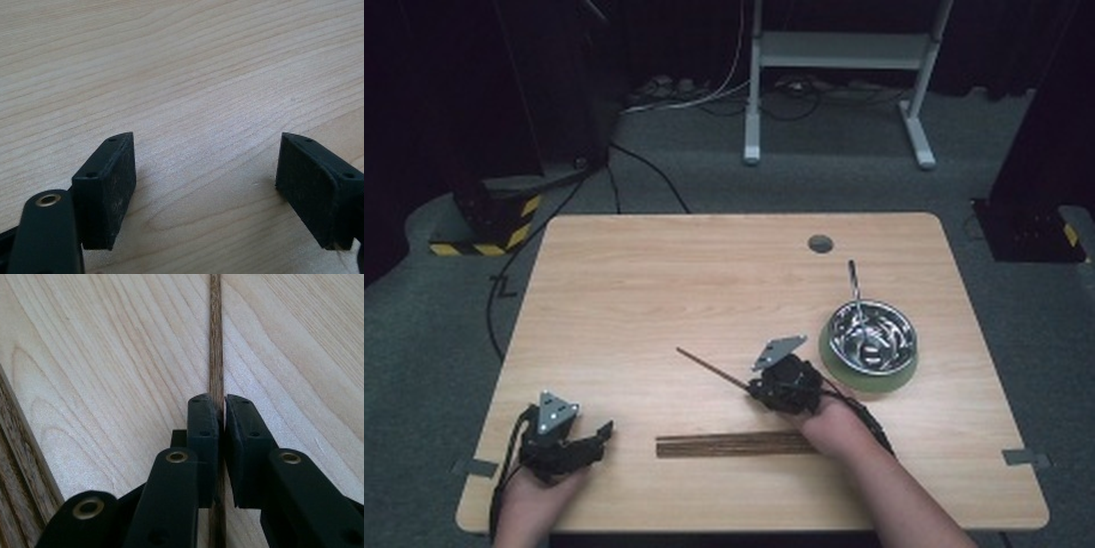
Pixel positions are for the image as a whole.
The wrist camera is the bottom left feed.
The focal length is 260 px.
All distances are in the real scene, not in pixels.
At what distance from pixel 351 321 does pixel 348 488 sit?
86mm

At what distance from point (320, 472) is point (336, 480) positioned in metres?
0.05

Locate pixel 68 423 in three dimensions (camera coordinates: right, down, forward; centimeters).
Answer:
(-4.9, 0.5, 11.6)

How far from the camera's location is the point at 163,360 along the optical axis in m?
0.13

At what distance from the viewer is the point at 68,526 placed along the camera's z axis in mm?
54

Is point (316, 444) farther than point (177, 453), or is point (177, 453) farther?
point (316, 444)

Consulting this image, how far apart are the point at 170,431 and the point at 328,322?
10.0 cm

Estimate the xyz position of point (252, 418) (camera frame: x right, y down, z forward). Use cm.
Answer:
(2.3, 0.2, 8.2)

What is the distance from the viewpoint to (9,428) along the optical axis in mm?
114

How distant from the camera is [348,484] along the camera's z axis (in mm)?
103

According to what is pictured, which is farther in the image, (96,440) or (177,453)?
(96,440)

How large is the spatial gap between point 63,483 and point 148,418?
1.70 inches

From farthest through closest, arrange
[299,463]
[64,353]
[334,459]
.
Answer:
[64,353] > [334,459] > [299,463]

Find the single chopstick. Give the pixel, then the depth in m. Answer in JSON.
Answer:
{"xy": [216, 337], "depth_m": 0.129}

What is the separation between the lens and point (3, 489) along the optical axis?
104 mm

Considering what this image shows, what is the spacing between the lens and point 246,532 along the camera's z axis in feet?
0.32

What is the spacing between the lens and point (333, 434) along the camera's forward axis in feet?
0.36

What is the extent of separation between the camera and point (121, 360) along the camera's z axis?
126 mm
